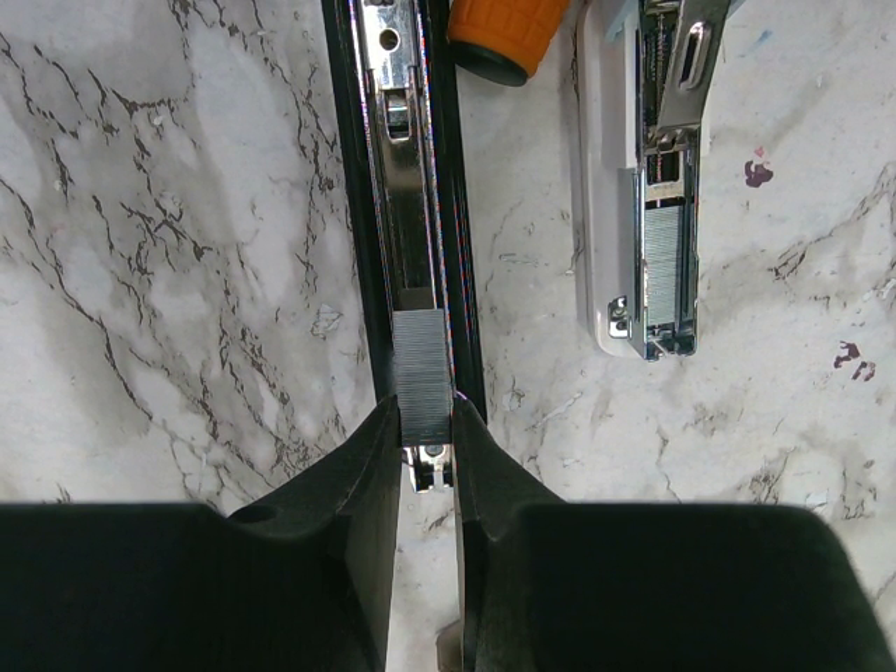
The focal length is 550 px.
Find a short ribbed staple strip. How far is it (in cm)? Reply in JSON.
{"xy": [422, 361], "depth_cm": 13.7}
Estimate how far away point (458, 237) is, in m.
0.144
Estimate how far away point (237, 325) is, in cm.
17.4
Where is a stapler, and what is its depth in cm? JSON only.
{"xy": [408, 168], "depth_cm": 13.3}
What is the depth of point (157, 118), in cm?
14.9
